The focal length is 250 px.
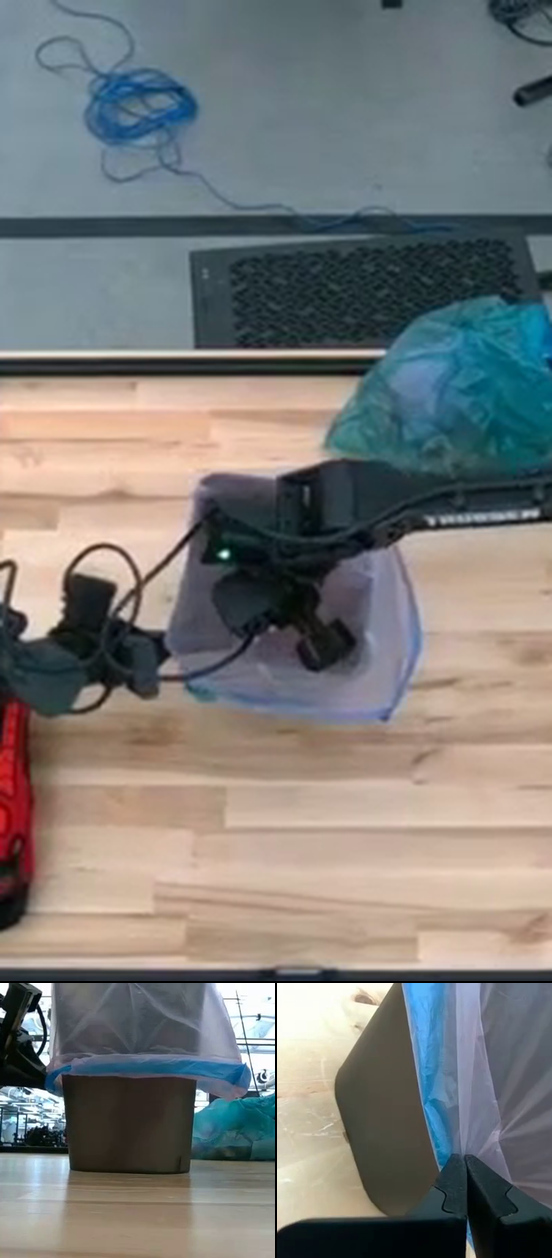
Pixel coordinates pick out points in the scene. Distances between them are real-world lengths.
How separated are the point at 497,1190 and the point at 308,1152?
0.146 metres

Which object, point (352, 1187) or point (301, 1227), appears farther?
point (352, 1187)

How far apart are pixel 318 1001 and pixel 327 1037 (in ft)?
0.119

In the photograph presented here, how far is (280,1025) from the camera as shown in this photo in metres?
0.198

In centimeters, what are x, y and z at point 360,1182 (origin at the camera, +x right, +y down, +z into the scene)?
(-4.1, 4.8, 19.7)

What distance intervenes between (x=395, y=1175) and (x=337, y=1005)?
6.96 inches

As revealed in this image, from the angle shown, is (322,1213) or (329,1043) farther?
(329,1043)

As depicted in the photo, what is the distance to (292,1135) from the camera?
0.576ft

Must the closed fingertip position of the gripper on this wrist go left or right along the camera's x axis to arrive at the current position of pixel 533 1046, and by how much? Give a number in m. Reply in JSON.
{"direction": "right", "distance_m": 0.037}

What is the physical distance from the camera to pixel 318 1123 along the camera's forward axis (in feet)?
0.626

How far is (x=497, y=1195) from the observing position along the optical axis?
0.212 feet

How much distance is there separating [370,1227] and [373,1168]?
0.506 feet

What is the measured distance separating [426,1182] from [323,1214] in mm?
75

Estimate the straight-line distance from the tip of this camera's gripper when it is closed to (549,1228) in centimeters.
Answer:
7.1

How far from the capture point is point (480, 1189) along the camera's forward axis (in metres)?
0.071

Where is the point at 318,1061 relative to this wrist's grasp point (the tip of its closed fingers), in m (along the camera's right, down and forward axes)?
(-0.100, -0.068, 0.102)

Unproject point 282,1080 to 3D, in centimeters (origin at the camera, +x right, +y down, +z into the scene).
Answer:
(-9.2, -2.7, 18.3)

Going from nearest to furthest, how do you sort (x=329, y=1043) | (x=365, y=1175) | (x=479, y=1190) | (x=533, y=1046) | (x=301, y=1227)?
1. (x=301, y=1227)
2. (x=479, y=1190)
3. (x=533, y=1046)
4. (x=365, y=1175)
5. (x=329, y=1043)

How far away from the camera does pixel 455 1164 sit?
8.9cm

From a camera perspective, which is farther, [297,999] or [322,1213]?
[297,999]

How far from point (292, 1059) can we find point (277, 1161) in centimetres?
7.8

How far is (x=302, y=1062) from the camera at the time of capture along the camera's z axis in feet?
0.655

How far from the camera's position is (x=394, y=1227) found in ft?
0.112

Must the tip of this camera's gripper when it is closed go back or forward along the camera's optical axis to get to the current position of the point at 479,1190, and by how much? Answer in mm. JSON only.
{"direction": "back", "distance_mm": 36}

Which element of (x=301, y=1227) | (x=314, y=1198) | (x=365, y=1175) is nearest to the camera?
(x=301, y=1227)

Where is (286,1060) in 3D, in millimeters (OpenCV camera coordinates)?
(-92, -44, 191)

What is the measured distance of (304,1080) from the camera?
7.69 inches
